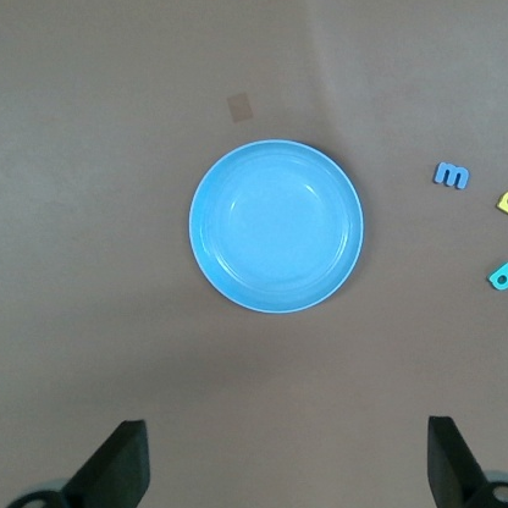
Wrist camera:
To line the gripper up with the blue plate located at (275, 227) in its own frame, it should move 4.3 cm to the left and 5.2 cm up.
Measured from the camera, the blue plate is 55.8 cm away.
